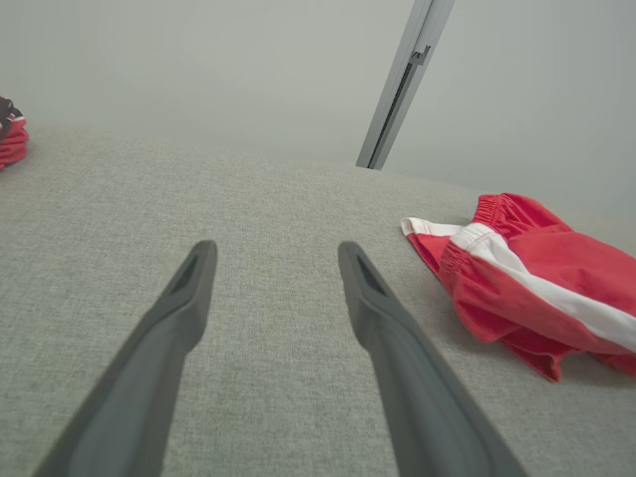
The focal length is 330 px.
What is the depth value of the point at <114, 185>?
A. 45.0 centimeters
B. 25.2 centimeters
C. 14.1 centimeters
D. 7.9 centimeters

B

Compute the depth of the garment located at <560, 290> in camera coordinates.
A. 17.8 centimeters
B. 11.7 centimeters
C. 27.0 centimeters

A

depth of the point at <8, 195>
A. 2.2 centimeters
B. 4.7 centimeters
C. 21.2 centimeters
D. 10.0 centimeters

C

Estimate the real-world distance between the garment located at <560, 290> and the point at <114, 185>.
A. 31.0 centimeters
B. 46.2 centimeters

A

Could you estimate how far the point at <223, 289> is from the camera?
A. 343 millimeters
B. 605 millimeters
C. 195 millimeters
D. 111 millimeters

C

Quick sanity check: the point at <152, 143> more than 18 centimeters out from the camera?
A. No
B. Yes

B

